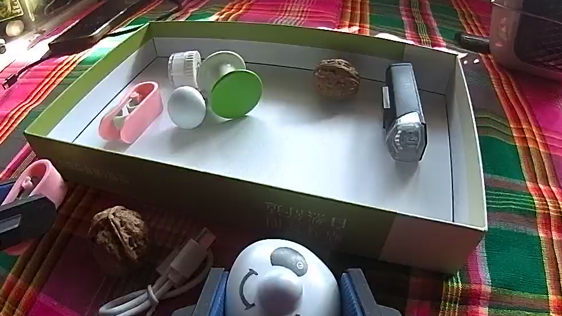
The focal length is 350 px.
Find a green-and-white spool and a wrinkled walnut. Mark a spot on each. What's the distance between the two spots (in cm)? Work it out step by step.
Green-and-white spool: at (230, 85), depth ≈ 19.8 cm
Wrinkled walnut: at (335, 80), depth ≈ 21.0 cm
Gap across the image ≈ 6.4 cm
Depth gap = 21.0 − 19.8 = 1.2 cm
Straight-line distance = √(gap across the image² + depth gap²) = √(6.4² + 1.2²) = 6.5 cm
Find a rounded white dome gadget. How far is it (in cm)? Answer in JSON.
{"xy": [281, 308], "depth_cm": 10.2}
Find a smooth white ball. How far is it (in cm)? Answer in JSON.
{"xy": [186, 107], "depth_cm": 19.9}
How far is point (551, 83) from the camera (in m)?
0.26
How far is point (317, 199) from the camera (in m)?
0.13
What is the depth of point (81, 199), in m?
0.18
